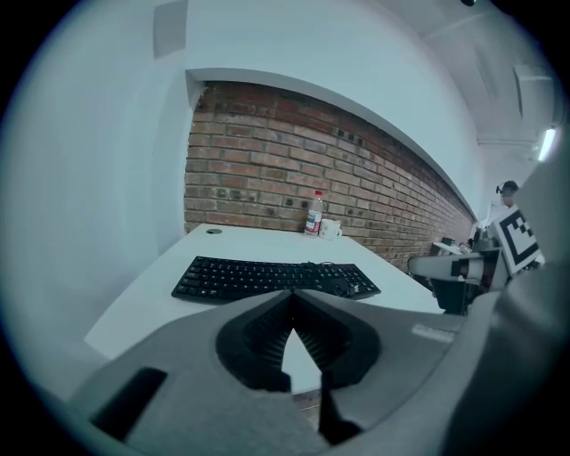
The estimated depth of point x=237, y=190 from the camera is 57 cm.
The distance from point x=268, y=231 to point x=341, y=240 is 38 cm.
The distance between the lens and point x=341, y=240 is 68 cm.
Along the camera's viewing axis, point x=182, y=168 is 48 cm out.
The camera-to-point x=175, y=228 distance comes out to 50 cm.
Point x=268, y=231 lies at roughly 63 cm from the camera.
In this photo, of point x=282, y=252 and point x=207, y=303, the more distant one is point x=282, y=252.
